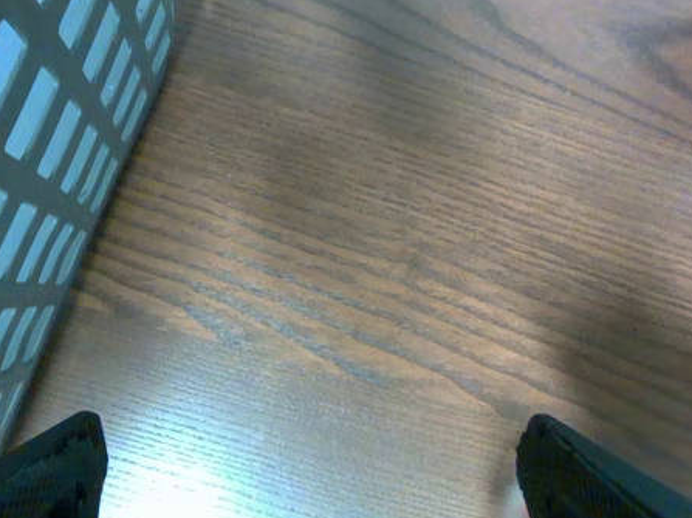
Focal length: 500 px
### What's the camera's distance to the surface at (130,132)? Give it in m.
It's roughly 0.252 m from the lens.

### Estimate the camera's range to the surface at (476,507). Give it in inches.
Its depth is about 11.1 in.

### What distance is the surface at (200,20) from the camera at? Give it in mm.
Its depth is about 292 mm.

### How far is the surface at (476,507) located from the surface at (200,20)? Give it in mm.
Approximately 321 mm.

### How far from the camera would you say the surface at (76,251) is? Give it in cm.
Its depth is about 24.4 cm.

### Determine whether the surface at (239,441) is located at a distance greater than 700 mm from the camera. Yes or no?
no

